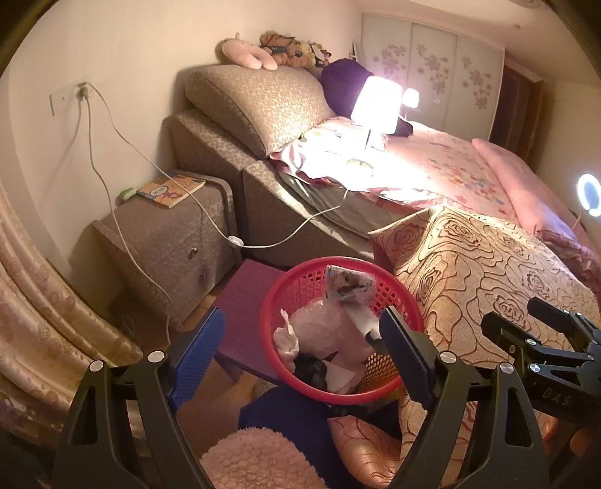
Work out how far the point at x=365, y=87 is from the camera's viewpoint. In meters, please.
0.603 meters
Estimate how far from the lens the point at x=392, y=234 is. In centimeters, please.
44.7 centimeters
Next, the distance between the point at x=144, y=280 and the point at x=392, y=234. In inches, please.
25.8 inches
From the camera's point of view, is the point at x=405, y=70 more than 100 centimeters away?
yes
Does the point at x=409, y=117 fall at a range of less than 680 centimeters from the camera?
yes
